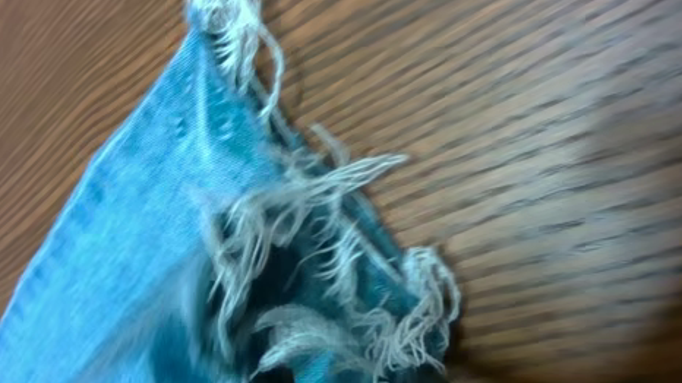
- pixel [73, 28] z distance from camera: 0.18 metres
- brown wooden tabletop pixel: [586, 127]
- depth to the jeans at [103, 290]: 0.17 metres
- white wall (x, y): not in the image
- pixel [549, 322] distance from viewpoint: 0.09 metres
